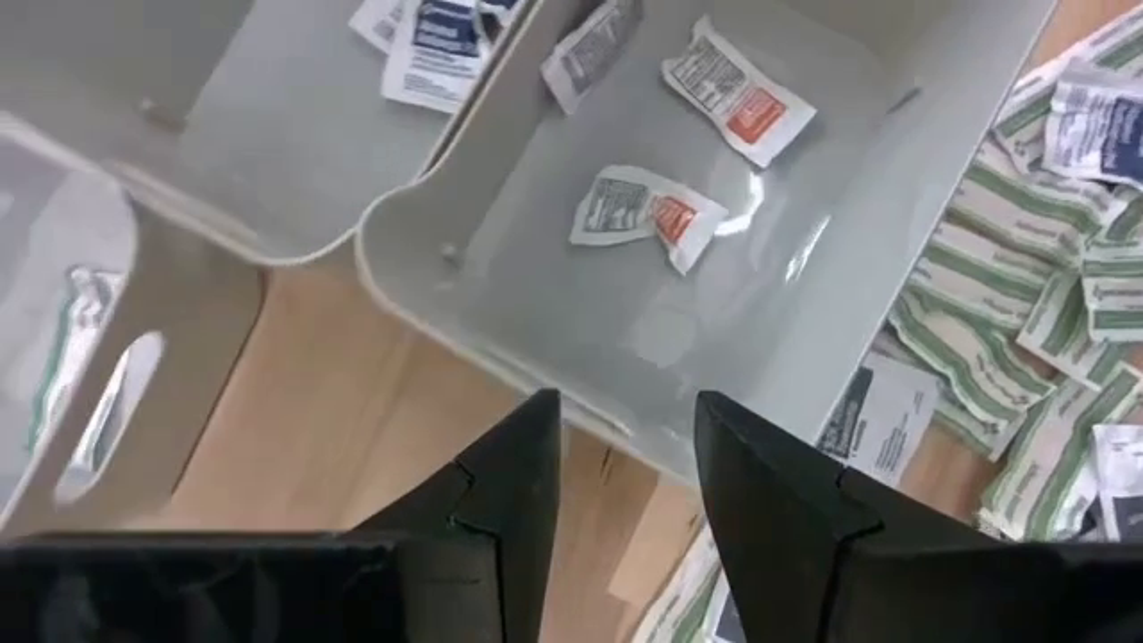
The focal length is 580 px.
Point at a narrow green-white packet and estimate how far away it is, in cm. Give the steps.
Position in the image: (997, 384)
Endpoints: (945, 376), (988, 330)
Size in the image = √((988 − 945)² + (376 − 330)²) = 63 px
Physical size ≈ 2.5 cm
Distance from the camera = focal length × physical size ÷ size in the image = 580 × 2.5 ÷ 63 = 23.0 cm
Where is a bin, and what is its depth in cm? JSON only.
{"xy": [574, 318], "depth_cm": 23.3}
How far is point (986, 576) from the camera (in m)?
0.04
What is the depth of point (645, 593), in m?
0.23
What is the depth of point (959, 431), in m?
0.22
